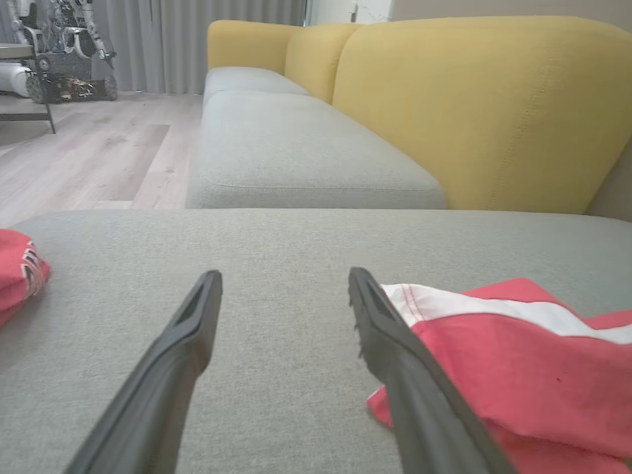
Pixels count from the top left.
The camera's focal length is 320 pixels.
is the grey seat at (295, 151) closer than 0.3 metres to the camera
True or false? Answer: false
Is the spot at (467, 108) further away from the camera than the spot at (105, 99)? True or false? Answer: false
What's the depth of the spot at (178, 72) in this frame? (in meters) Answer: It's roughly 3.29 metres from the lens.
Camera-to-spot at (475, 233) range? (in meters) Answer: 0.45 metres from the camera.
Find the depth of the spot at (205, 448). (in meters) Answer: The camera is 0.17 metres from the spot at (205, 448).
How far is the spot at (10, 82) from where the picture was taken? (in meters) Answer: Estimated at 2.44 metres.
quick q: the spot at (197, 61) under 5 metres from the cam? True or false? Answer: true
